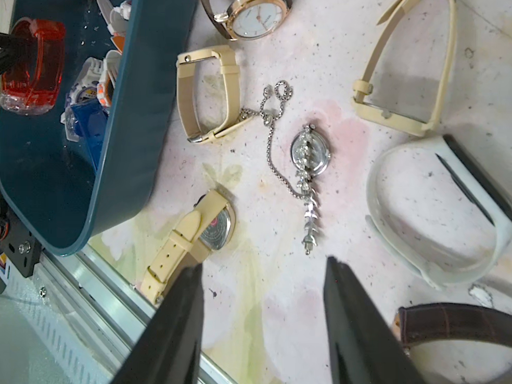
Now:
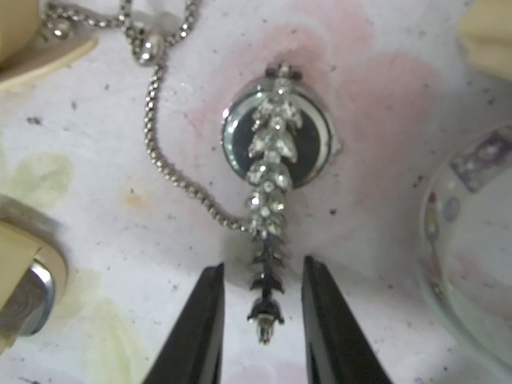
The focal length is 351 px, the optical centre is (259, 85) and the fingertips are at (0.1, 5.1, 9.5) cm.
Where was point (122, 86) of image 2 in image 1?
[261, 136]
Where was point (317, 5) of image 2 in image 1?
[321, 104]
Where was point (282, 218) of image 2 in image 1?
[314, 191]
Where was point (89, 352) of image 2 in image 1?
[239, 273]
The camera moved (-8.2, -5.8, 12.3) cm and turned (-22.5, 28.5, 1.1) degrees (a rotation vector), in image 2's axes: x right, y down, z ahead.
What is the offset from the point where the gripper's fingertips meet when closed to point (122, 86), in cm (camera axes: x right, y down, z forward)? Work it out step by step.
In image 1: (261, 136)
Lens distortion: small, but non-square pixels can throw off triangulation
Estimated depth ~ 8.6 cm
Right of the camera = (x - centre x) * depth / focal length = (122 - 259) * 8.6 / 351 = -3.4 cm
Down from the camera = (y - centre y) * depth / focal length = (86 - 85) * 8.6 / 351 = 0.0 cm
Offset = (right, down, depth) - fingertips = (-3.4, 0.0, 8.6) - (0.1, 5.1, 9.5) = (-3.5, -5.1, -0.9) cm
Between the fingers? no
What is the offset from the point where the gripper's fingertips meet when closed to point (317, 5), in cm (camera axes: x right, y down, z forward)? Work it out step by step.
In image 1: (321, 104)
Lens distortion: small
With the camera's turn undone = (321, 104) rotated by (22.5, -28.5, -1.1) degrees = (136, -43)
Parallax in x = 136 - 317 = -181 px
Pixels from centre = 136 - 259 = -123 px
Depth = (focal length * move right - pixels from centre * move ahead) / parallax = (351 * (-8.2) - (-123) * 12.3) / (-181) = (-2878.2 - (-1512.9)) / (-181) = -1365.3 / (-181) = 7.5 cm
Right of the camera = (x - centre x) * depth / focal length = (317 - 259) * 7.5 / 351 = 1.2 cm
Down from the camera = (y - centre y) * depth / focal length = (5 - 85) * 7.5 / 351 = -1.7 cm
Offset = (right, down, depth) - fingertips = (1.2, -1.7, 7.5) - (0.1, 5.1, 9.5) = (1.1, -6.8, -2.0) cm
Between the fingers? no
